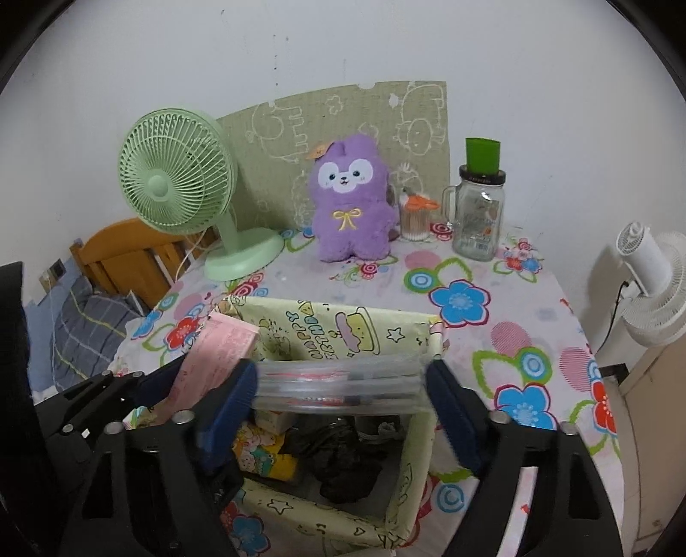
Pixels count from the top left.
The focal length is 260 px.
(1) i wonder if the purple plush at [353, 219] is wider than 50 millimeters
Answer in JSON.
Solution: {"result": true}
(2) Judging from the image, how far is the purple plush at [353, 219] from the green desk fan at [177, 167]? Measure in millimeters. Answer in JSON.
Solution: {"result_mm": 271}
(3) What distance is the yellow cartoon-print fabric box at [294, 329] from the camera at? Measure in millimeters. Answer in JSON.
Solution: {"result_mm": 224}
